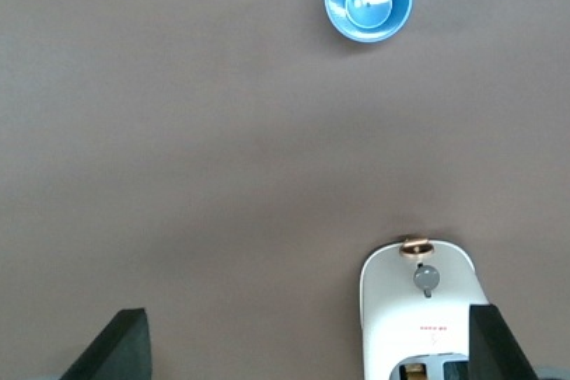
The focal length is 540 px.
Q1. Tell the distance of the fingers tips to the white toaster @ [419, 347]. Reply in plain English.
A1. The distance separating the white toaster @ [419, 347] from the fingertips is 36.8cm.

